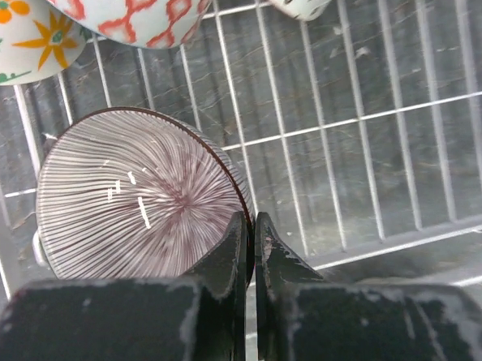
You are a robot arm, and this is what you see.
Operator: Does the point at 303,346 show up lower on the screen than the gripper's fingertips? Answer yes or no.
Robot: yes
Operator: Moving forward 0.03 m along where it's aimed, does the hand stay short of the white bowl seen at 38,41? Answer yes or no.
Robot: yes
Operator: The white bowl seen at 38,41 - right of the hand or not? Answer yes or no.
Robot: no
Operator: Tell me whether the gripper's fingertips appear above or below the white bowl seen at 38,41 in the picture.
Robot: below
